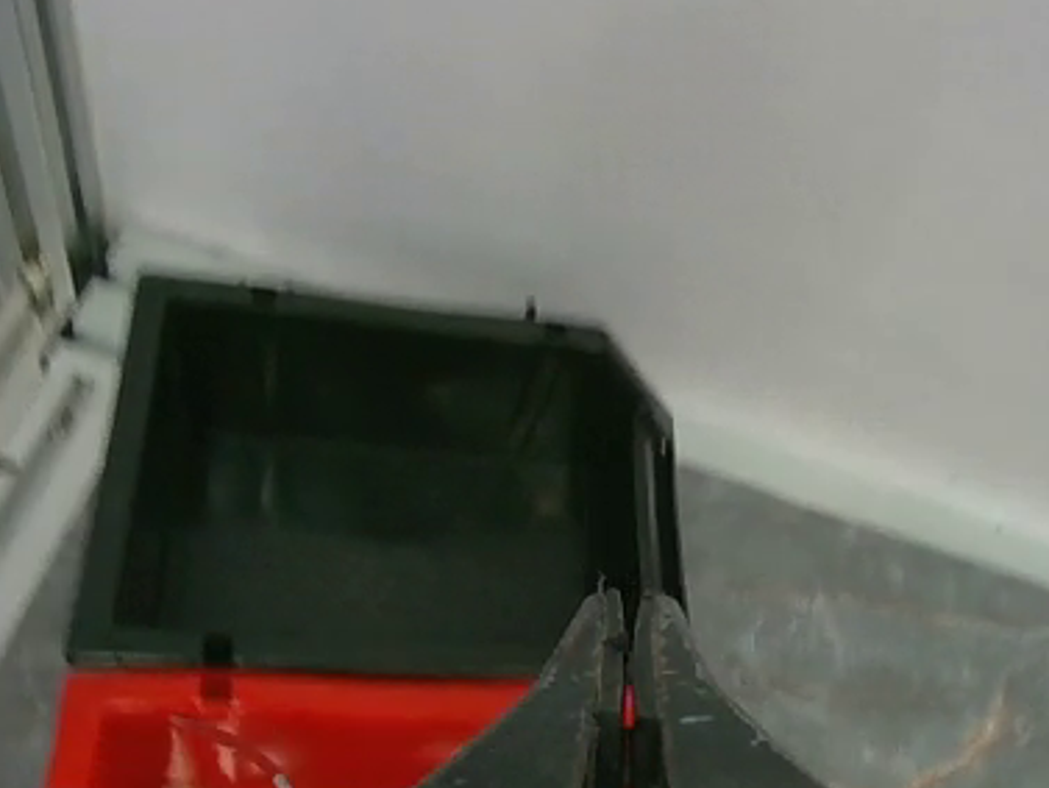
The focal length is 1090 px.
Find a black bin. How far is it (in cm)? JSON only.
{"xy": [346, 485], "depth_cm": 38.3}
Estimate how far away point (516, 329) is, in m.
0.352
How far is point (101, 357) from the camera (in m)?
0.402
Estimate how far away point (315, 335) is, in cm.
33.8
